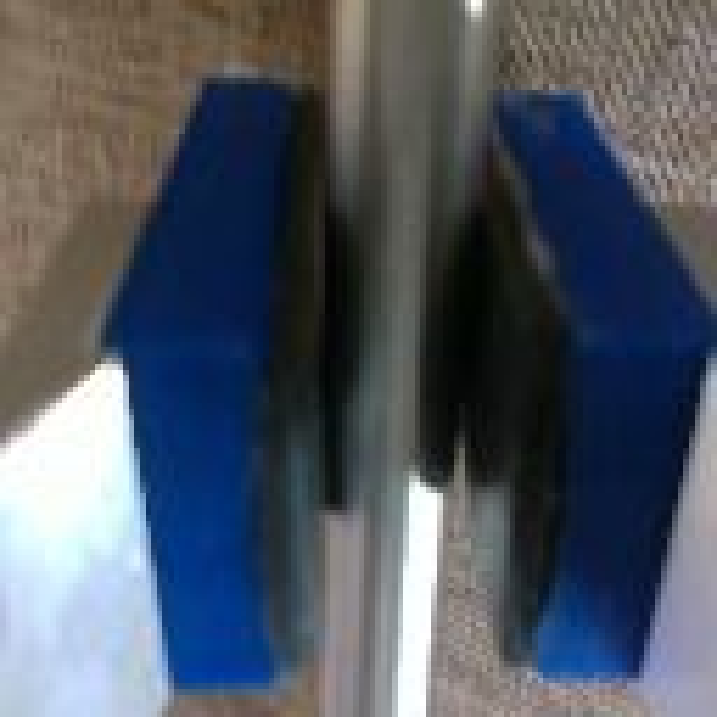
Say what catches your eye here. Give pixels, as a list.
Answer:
- silvery bar handle (417, 170)

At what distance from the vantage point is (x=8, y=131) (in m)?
0.304
